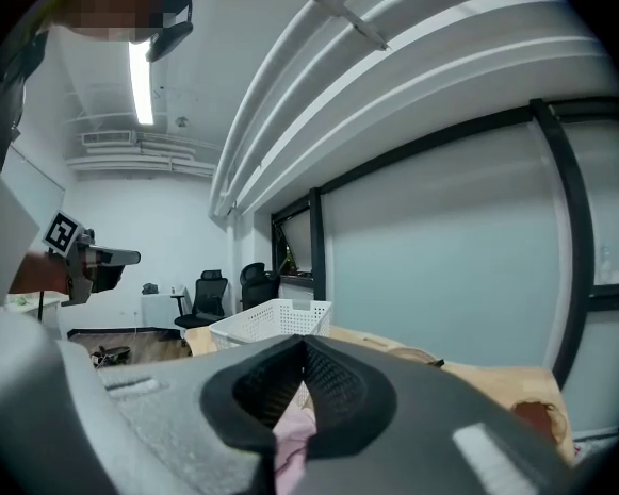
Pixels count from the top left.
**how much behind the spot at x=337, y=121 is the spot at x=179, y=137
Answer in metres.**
1.031 metres

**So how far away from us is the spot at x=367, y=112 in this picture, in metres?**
0.726 metres

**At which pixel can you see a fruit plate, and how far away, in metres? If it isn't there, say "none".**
none

